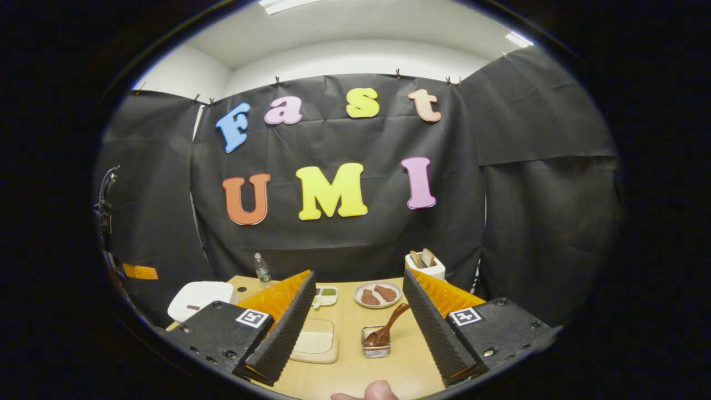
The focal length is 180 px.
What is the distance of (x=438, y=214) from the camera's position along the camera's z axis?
3.135 ft

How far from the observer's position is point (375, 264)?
0.924 m

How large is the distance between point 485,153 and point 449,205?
0.476 m

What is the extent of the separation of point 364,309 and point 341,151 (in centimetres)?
87.6

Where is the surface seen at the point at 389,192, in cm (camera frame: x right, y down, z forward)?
(17.5, -6.9, 94.8)

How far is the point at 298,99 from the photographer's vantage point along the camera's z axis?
0.902 metres

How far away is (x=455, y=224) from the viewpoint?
3.131 ft

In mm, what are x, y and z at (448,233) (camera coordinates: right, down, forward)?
(544, 197, 954)

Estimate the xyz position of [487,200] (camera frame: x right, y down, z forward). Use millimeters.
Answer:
(816, -25, 903)

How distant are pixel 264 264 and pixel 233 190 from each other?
505mm

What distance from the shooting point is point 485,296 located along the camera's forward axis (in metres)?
0.811

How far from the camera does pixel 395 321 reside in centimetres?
48.5

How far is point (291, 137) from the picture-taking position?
0.905 m

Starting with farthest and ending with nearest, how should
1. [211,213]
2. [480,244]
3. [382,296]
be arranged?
[480,244]
[211,213]
[382,296]

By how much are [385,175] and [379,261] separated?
537 millimetres

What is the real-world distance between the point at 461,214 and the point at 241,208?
4.226 feet

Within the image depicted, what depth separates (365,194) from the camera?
94.5cm

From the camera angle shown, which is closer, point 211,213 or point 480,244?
point 211,213

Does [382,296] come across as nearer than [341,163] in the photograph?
Yes

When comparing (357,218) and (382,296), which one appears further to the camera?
(357,218)

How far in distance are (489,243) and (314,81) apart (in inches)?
64.68

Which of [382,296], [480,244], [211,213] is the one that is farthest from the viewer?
[480,244]

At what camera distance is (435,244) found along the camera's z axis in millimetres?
951
